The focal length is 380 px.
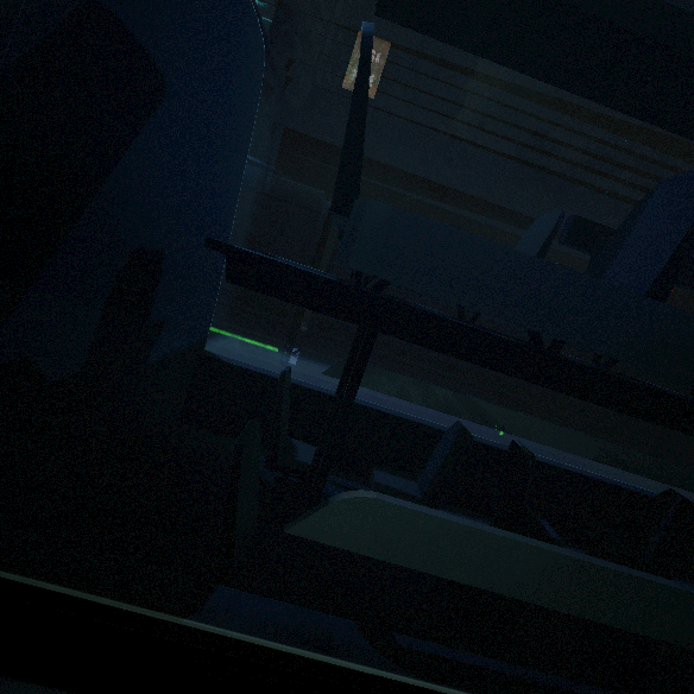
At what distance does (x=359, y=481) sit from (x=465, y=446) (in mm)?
1306

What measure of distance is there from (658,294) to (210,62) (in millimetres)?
2589

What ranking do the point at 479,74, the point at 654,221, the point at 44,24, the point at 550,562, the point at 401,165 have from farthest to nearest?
the point at 479,74 → the point at 401,165 → the point at 654,221 → the point at 550,562 → the point at 44,24

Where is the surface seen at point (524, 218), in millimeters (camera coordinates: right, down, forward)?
(11526, -8392, 24352)

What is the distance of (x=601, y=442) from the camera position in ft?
12.4

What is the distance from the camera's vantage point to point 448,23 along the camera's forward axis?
7.29 feet

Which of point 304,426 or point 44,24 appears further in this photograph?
point 304,426

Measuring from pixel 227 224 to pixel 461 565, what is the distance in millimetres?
3055

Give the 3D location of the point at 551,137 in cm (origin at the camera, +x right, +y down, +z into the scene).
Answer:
(1784, -1830, 3250)

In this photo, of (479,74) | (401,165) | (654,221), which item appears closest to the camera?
(654,221)

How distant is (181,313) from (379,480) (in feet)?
6.95

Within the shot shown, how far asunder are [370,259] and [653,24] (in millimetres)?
2043

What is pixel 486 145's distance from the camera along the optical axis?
4232 cm

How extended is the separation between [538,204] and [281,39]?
2718 cm

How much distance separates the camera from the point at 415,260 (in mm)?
1261

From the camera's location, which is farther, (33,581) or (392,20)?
(392,20)

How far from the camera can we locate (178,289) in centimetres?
278

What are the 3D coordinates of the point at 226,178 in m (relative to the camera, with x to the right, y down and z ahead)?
(-0.94, -1.32, 2.96)

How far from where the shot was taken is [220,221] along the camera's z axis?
314cm

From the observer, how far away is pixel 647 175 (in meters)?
34.0

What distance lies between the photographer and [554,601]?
4.85 ft

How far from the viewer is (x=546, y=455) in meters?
8.40
